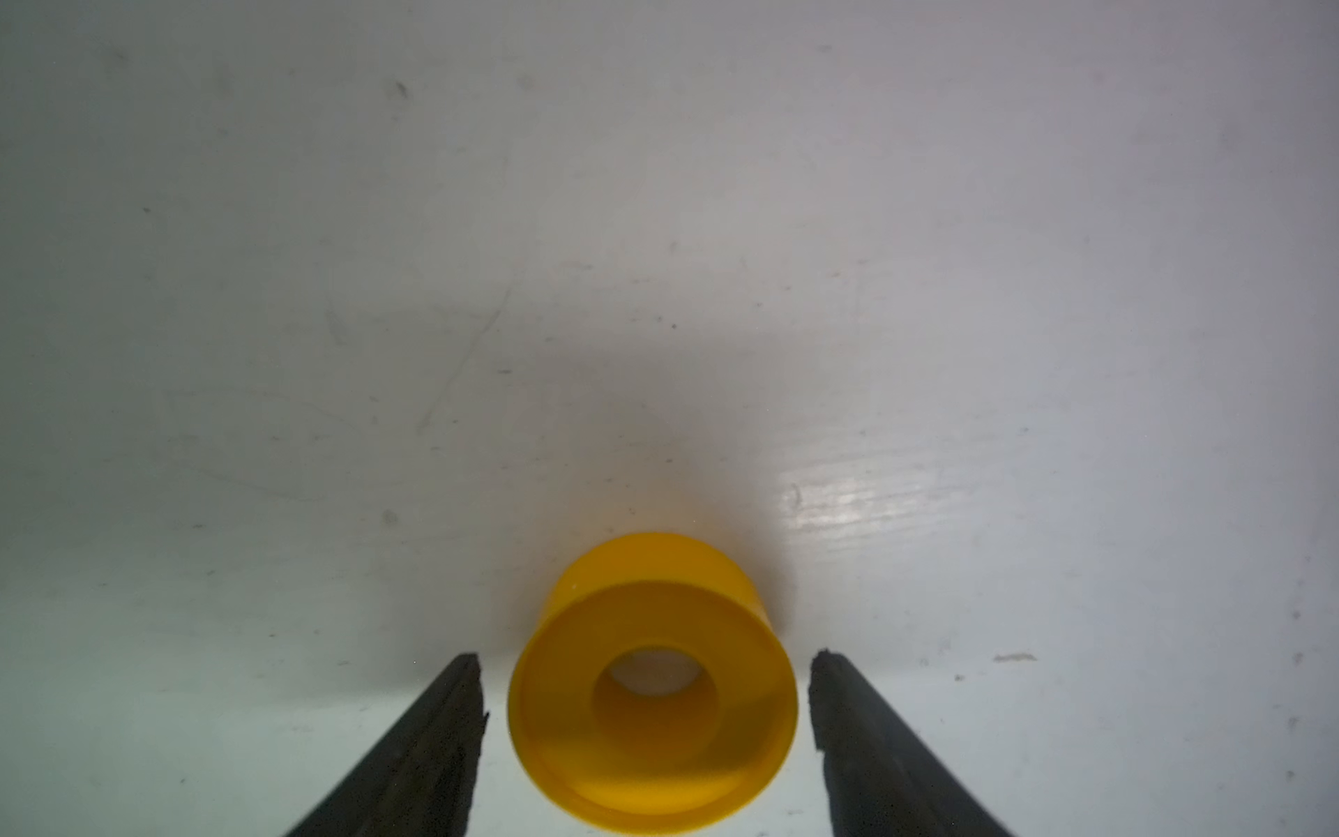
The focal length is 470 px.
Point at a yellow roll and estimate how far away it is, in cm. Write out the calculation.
Position in the image: (644, 762)
Endpoints: (536, 630), (787, 751)
Span in pixels = √((787 − 536)² + (751 − 630)²) = 279 px
Physical span ≈ 5.6 cm
Depth = focal length × physical span ÷ span in pixels = 470 × 5.6 ÷ 279 = 9.4 cm
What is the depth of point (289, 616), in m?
0.104
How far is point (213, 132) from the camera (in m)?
0.082
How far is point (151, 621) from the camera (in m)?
0.104
